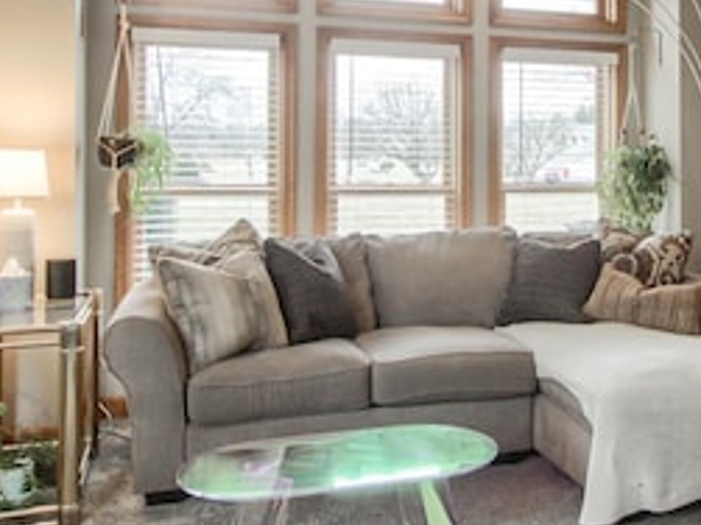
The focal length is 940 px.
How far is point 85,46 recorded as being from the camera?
15.3ft

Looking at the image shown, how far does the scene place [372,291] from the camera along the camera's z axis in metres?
4.40

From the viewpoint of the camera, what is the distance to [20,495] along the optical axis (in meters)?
3.56

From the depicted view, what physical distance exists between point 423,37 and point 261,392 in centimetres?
230

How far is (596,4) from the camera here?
204 inches

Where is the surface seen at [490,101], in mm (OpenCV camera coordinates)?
(775, -891, 5094)

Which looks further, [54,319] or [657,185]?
[657,185]

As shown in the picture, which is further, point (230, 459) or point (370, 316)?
point (370, 316)

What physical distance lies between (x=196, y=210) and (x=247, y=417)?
1.60m

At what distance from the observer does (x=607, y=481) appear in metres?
3.11

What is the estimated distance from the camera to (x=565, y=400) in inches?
140

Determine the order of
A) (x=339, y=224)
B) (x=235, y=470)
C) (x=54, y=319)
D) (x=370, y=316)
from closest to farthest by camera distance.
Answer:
1. (x=235, y=470)
2. (x=54, y=319)
3. (x=370, y=316)
4. (x=339, y=224)

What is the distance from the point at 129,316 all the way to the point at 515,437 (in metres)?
1.54

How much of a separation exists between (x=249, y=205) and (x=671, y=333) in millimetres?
2229

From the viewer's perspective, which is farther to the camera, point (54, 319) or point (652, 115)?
point (652, 115)

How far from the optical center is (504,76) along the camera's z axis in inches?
201

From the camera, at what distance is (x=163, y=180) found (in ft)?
15.5

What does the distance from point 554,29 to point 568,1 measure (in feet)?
0.64

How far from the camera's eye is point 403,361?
12.2 feet

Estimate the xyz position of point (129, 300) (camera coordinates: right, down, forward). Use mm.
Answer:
(-826, 126, 3895)

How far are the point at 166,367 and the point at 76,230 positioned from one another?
1137mm

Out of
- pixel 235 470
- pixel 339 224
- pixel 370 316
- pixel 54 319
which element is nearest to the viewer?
pixel 235 470

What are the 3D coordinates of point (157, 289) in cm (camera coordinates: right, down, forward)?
(-74, 9, 397)
